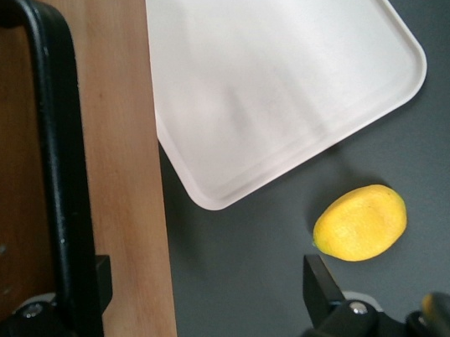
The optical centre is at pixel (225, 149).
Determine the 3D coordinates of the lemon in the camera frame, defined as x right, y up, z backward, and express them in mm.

(116, -62, -273)

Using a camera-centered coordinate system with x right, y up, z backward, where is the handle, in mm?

(-54, -3, -102)

